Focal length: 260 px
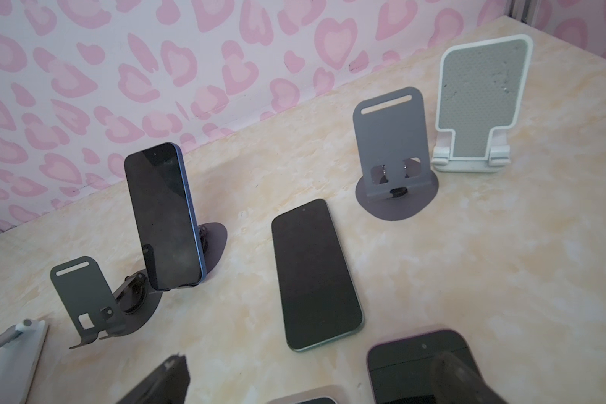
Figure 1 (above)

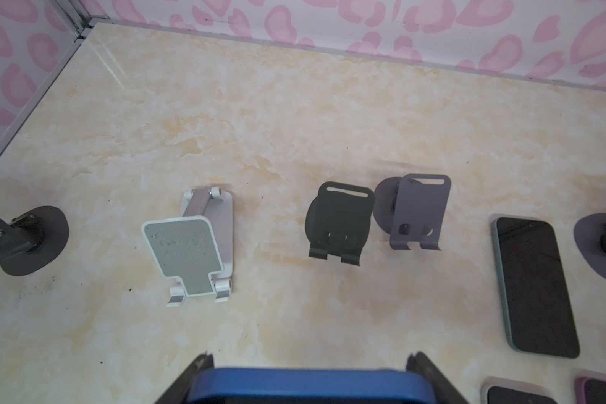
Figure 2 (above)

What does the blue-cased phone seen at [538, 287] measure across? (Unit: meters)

0.077 metres

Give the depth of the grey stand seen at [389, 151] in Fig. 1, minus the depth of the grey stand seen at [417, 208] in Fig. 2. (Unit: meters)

-0.062 metres

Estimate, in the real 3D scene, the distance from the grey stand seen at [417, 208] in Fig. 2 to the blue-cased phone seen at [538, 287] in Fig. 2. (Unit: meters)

0.163 metres

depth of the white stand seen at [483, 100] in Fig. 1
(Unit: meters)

0.232 metres

